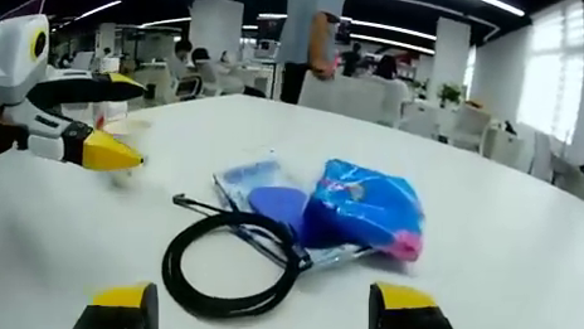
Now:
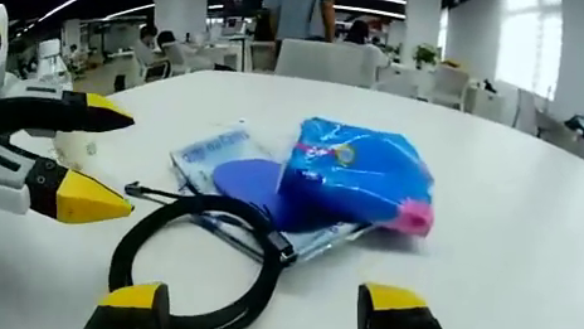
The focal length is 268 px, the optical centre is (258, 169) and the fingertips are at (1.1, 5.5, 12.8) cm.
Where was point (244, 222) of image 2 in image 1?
[273, 236]
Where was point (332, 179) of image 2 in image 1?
[345, 209]
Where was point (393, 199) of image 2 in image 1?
[391, 229]
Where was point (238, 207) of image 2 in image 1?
[268, 223]
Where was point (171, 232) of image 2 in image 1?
[212, 238]
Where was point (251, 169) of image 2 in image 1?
[281, 195]
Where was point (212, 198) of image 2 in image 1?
[247, 215]
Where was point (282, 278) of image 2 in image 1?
[299, 279]
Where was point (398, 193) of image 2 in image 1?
[395, 225]
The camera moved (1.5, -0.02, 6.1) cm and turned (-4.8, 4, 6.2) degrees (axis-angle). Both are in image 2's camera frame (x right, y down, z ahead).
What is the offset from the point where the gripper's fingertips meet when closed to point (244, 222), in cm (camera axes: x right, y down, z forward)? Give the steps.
Match in image 1: (273, 236)
Lens distortion: small
Corrected for the turn = (273, 236) rotated by (4.8, -4, -6.2) degrees = (260, 212)
Disparity in x = 260 - 244 = 16 px
Pixels from centre = 260 - 258 = 2 px
Depth = (focal length × move right - pixels from centre × move ahead) / disparity = (268 × 1.5 - 2 × 6.1) / 16 = (402 - 12.2) / 16 = 389.8 / 16 = 24.4 cm
Right of the camera = (x - centre x) × depth / focal length = (244 - 258) × 24.4 / 268 = -1.3 cm
Down from the camera = (y - centre y) × depth / focal length = (222 - 169) × 24.4 / 268 = 4.8 cm
From the fingertips = (right, down, depth) - fingertips = (-1.3, 4.8, 24.4) - (1.1, 5.5, 12.8) = (-2.4, -0.7, 11.6) cm
Between the fingers? no
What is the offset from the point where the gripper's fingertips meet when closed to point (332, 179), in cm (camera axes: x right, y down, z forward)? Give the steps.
Match in image 1: (345, 209)
Lens distortion: small
Corrected for the turn = (345, 209) rotated by (4.8, -4, -6.2) degrees = (327, 177)
Disparity in x = 327 - 332 = -5 px, too small to triangulate
Depth by eye ≈ 23.0 cm
Right of the camera ≈ 6.6 cm
Down from the camera ≈ 0.9 cm
From the fingertips = (right, down, depth) - fingertips = (6.6, 0.9, 23.0) - (1.1, 5.5, 12.8) = (5.5, -4.6, 10.2) cm
Between the fingers? no
